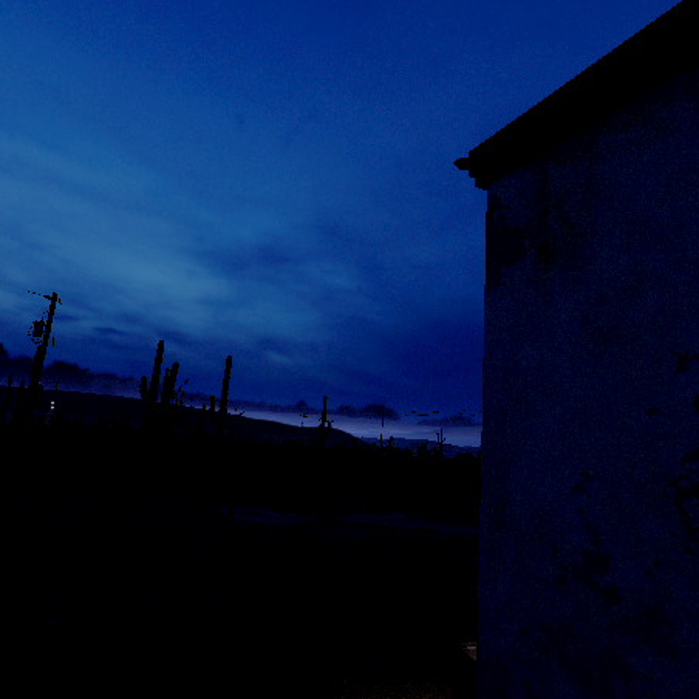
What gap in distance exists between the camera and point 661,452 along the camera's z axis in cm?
208

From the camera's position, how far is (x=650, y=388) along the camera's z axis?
2146mm

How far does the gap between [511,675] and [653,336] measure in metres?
1.79

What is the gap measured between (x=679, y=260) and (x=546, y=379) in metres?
0.82

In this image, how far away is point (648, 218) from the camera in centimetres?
224

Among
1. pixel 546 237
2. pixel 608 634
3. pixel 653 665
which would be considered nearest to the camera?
pixel 653 665

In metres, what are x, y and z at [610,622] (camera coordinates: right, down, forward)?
(1.08, 1.13, 2.18)

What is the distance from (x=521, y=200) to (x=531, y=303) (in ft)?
2.16

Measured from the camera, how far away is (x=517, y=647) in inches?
102

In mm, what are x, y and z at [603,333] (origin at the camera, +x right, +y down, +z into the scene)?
(1188, -85, 2371)

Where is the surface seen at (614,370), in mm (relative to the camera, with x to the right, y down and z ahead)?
(1195, 84, 2300)

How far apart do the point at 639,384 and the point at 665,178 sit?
0.90m

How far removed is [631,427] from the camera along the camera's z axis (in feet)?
7.21

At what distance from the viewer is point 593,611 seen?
2252mm

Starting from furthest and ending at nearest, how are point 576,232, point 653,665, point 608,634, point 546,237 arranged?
point 546,237
point 576,232
point 608,634
point 653,665

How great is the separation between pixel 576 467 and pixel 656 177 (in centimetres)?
136

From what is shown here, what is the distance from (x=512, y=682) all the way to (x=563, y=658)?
383 millimetres

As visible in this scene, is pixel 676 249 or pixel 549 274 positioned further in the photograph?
pixel 549 274

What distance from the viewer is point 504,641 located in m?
2.66

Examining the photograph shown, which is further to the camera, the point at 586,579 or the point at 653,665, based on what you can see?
the point at 586,579

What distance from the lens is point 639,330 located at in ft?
7.28

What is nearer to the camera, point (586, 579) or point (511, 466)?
point (586, 579)

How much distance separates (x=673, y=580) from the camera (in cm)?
198
